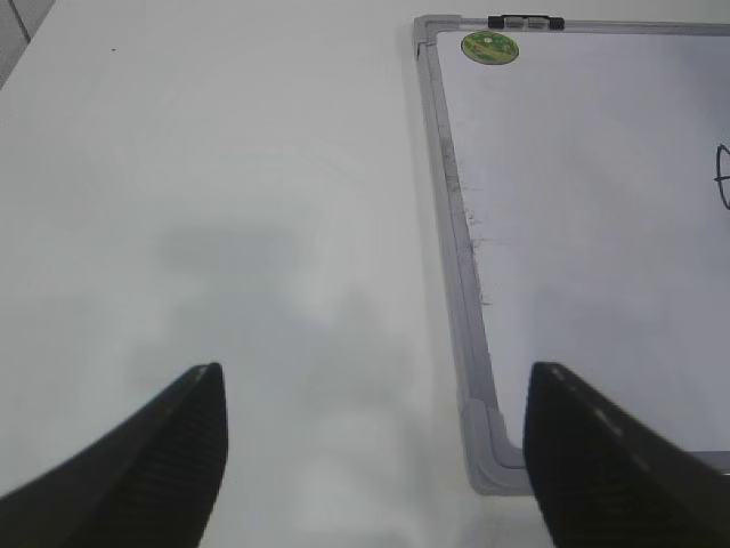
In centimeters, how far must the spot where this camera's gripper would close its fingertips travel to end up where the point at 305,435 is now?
20.6

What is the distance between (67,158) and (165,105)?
0.293 ft

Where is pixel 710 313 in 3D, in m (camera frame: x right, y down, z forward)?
(0.223, 0.037, 0.366)

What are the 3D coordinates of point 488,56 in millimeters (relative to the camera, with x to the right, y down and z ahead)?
(116, -186, 529)

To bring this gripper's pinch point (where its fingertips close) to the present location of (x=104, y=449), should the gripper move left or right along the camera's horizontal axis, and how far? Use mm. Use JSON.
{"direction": "left", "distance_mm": 41}

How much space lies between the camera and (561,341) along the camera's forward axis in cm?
35.0

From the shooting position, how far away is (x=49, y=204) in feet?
1.321

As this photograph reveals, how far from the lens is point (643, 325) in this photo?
359mm

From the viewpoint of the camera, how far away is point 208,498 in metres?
0.109

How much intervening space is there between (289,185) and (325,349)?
14.1 centimetres

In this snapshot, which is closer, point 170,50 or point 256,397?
point 256,397

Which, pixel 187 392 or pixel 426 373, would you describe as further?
pixel 426 373

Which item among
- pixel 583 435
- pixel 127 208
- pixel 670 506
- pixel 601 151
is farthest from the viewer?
pixel 601 151

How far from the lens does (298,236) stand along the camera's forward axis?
395mm

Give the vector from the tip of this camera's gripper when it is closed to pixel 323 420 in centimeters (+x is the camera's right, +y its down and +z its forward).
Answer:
(-2.6, 6.2, 19.7)

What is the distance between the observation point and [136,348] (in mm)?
339

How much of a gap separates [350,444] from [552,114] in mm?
328

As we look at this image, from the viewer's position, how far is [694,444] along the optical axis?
31.3cm

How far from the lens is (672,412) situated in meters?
0.324

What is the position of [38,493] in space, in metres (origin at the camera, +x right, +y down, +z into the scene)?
(-0.042, 0.030, 0.072)

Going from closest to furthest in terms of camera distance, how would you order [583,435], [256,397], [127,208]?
[583,435], [256,397], [127,208]

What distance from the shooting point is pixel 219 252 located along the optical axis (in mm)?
383

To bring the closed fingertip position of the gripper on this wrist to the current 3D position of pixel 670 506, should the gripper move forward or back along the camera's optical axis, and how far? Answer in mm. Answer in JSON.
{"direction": "back", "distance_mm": 52}

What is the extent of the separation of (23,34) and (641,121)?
60.7 cm

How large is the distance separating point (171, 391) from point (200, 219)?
0.313 meters

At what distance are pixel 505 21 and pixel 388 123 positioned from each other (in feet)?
0.646

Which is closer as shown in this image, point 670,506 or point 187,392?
point 670,506
